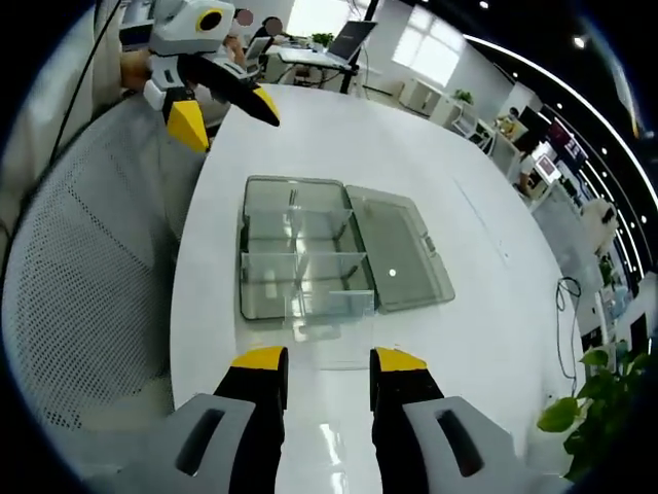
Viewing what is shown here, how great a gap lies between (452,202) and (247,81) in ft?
1.451

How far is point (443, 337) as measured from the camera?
9.14 inches

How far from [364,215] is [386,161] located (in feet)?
0.750

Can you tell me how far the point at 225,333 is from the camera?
0.176 meters

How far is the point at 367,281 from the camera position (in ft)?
0.668

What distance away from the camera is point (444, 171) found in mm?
498

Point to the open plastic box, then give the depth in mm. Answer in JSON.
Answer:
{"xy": [244, 258], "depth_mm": 171}

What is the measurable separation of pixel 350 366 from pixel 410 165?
43.8 centimetres

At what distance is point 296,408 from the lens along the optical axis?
0.156 m

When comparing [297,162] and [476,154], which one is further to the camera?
[476,154]

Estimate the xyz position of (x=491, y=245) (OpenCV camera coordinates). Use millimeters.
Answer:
(354, -14, 380)

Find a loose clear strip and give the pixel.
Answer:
(321, 331)

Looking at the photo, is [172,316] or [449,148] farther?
[449,148]

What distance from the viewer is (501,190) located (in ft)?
2.052

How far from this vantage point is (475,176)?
58.3 cm

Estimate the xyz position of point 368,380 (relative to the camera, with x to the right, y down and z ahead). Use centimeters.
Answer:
(3.8, 12.7, 18.5)

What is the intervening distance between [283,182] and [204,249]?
0.119 meters

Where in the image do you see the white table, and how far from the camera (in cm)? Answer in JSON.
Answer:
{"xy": [258, 144], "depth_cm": 34.5}

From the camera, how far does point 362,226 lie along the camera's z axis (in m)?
0.253

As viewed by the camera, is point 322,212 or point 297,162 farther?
point 297,162
